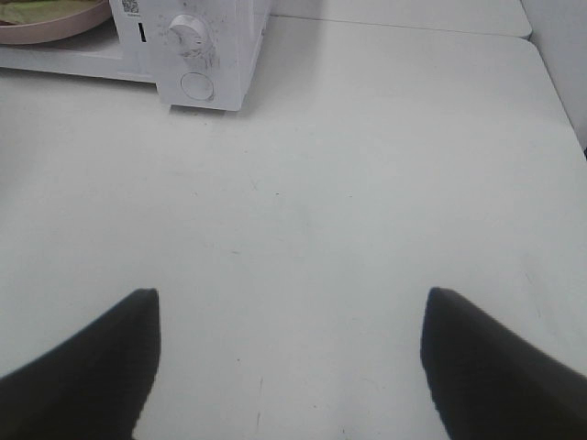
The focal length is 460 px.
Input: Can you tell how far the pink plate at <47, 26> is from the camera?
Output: approximately 492 mm
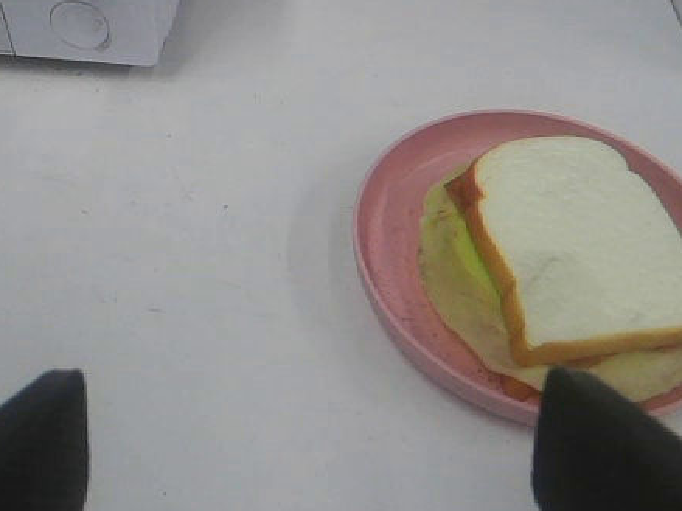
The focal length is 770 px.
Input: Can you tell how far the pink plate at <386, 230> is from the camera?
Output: approximately 443 mm
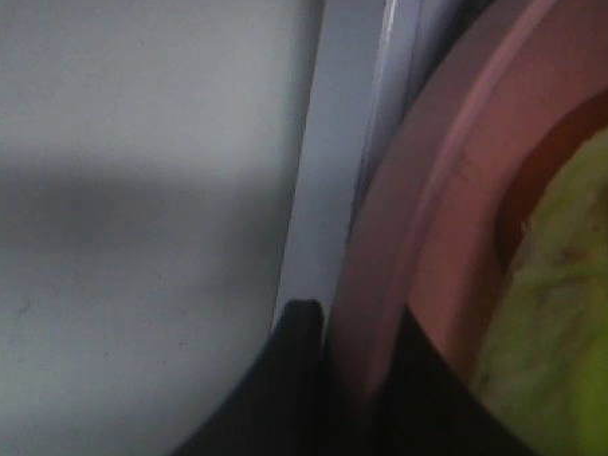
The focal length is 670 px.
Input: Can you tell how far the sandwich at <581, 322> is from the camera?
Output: approximately 120 mm
